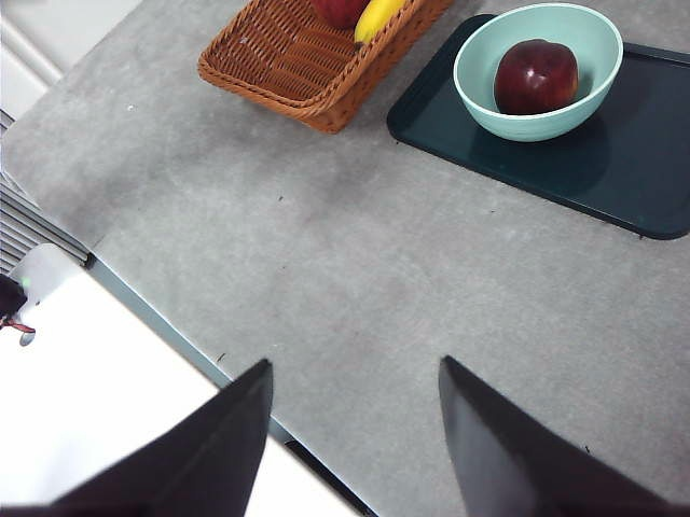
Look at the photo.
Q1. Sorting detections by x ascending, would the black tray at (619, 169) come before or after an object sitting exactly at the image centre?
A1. After.

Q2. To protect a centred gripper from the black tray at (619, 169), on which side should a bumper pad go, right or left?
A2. Right.

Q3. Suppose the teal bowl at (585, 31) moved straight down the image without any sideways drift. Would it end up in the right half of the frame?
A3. Yes.

